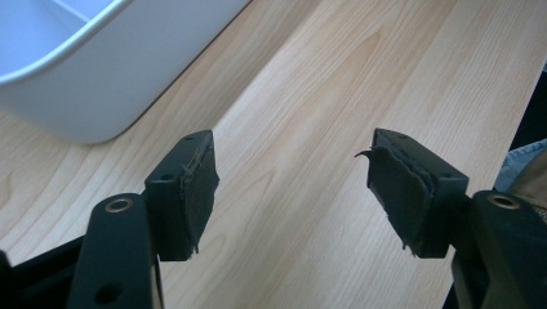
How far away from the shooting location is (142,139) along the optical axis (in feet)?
0.602

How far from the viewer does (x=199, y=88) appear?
0.650 feet

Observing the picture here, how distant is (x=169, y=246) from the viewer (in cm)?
7.3

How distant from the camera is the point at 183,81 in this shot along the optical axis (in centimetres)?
19.9

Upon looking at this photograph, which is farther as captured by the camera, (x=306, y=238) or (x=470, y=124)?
(x=470, y=124)

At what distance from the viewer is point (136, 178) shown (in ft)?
0.573

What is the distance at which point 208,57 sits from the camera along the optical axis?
0.207 m

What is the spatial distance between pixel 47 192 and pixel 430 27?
0.300 m

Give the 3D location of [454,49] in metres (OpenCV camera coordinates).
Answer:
(0.144, -0.083, 0.219)

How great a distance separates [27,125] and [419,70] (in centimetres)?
28.0

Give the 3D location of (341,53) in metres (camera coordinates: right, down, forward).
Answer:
(0.053, -0.077, 0.213)

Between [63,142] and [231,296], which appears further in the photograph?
[63,142]

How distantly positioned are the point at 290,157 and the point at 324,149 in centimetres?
2.3

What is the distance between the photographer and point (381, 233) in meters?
0.169

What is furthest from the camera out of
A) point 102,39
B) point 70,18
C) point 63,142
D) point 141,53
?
point 70,18

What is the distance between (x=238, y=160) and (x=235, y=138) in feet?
0.051

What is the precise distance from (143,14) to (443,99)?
0.201 m

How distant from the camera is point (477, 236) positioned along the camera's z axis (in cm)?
6.2

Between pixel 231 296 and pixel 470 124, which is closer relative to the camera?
pixel 231 296

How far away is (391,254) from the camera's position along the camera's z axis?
16.5cm

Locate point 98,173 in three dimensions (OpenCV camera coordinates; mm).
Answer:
(-109, 12, 175)

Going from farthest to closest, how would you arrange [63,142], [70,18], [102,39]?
[70,18] > [63,142] > [102,39]

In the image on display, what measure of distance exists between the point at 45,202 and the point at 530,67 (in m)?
0.355
